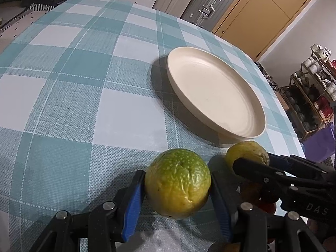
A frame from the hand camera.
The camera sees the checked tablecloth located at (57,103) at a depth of 13.5 centimetres.
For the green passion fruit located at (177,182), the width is 4.3 centimetres.
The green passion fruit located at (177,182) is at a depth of 9.5 centimetres.
